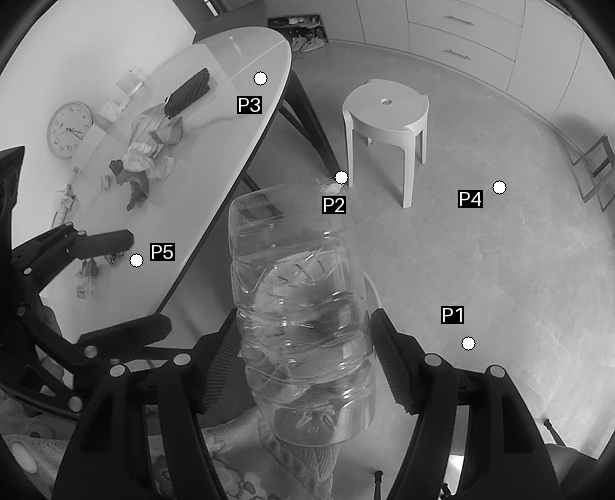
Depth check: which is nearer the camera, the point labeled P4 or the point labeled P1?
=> point labeled P1
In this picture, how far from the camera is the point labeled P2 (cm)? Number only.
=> 101.1
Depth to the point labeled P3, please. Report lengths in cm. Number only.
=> 34.0
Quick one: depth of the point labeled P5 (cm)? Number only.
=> 29.8
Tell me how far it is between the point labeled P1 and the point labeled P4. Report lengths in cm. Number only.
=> 75.2
